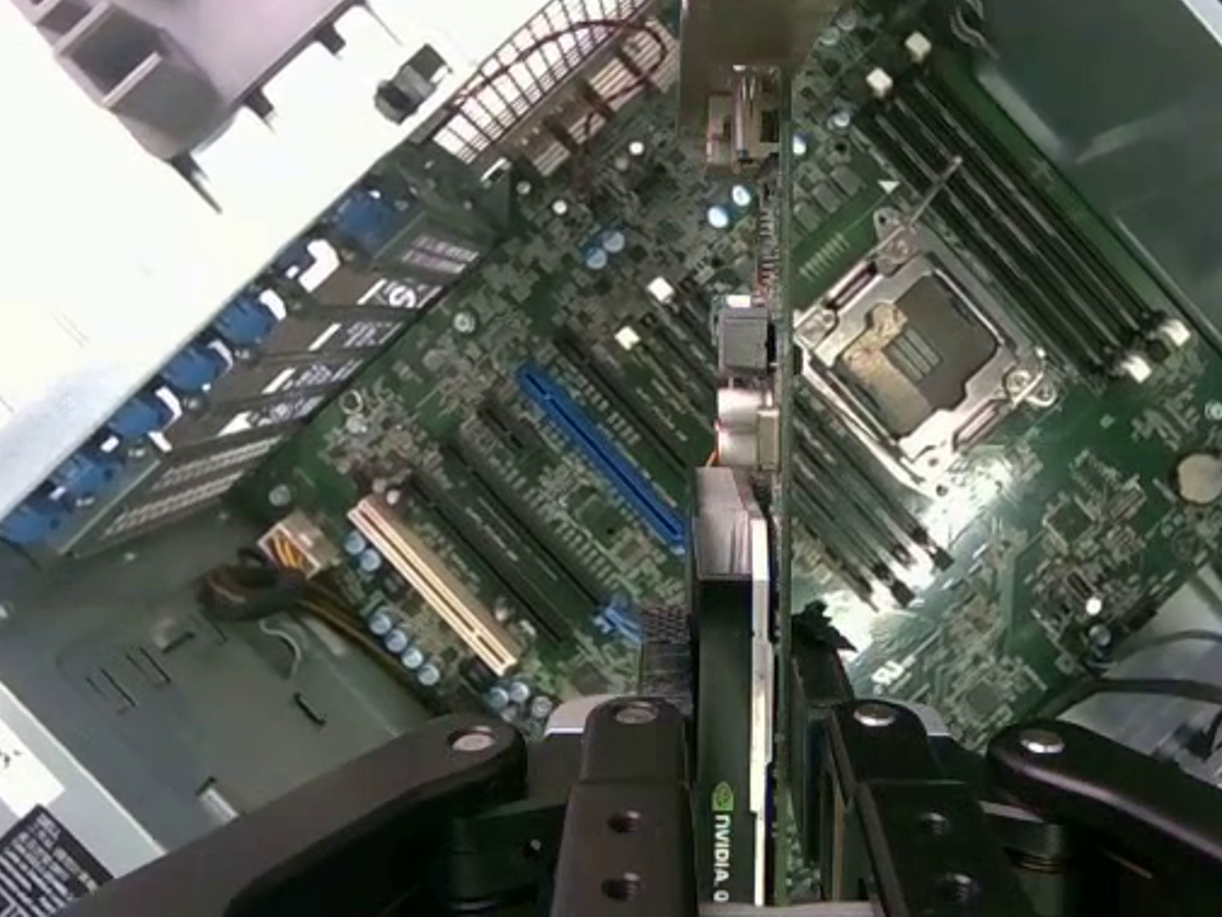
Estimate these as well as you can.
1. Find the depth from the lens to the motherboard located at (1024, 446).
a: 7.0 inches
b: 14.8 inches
b: 14.8 inches
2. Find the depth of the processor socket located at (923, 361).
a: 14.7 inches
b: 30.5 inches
a: 14.7 inches
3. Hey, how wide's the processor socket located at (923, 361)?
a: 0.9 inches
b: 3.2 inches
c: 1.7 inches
b: 3.2 inches
